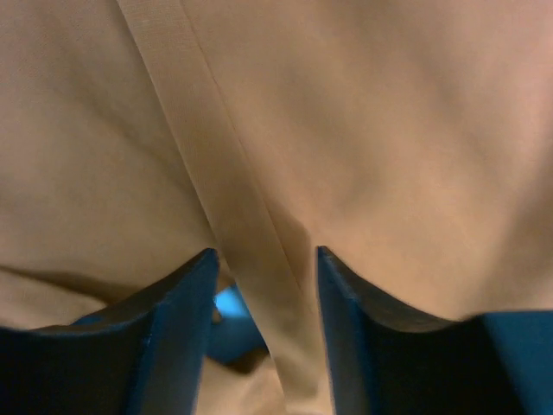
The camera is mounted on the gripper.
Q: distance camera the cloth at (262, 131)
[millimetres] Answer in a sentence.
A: Judging by eye, the cloth is 146 millimeters from the camera.
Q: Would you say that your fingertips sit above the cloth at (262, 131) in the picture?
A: No.
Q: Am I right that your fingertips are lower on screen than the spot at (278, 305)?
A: No.
